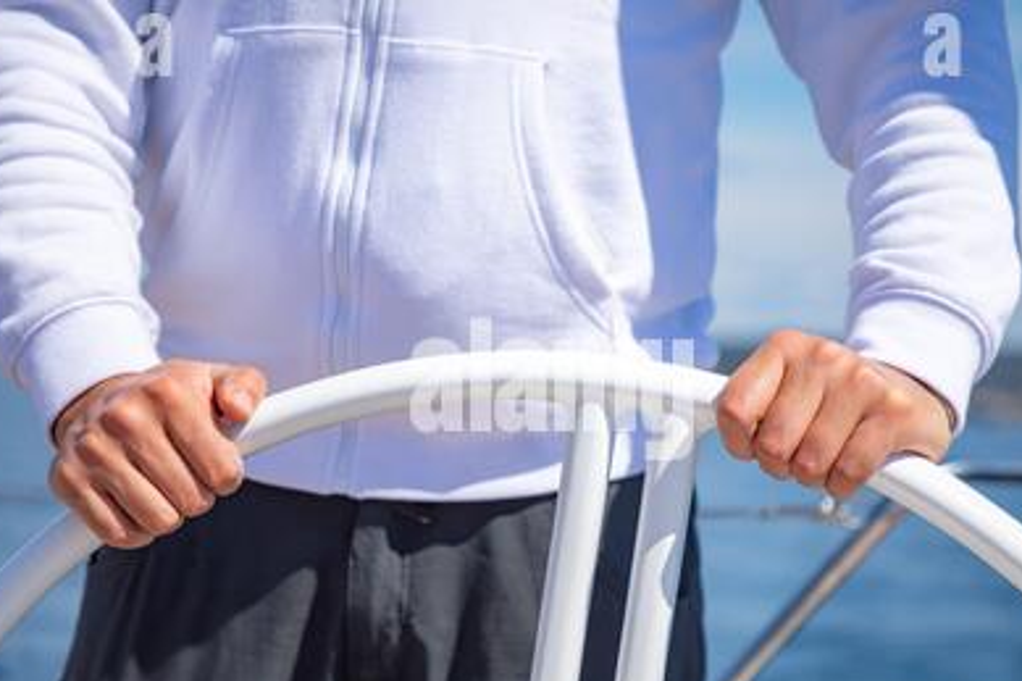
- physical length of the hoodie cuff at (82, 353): 0.08 metres
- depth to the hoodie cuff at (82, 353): 1.59 metres
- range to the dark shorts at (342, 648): 1.78 metres
